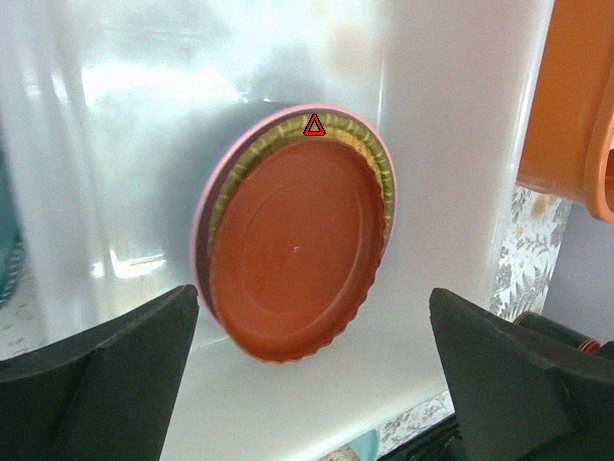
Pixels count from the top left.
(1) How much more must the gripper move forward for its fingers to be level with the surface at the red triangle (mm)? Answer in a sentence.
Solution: The forward offset of the surface at the red triangle from the gripper's fingertips along the gripper's pointing direction is 165 mm.
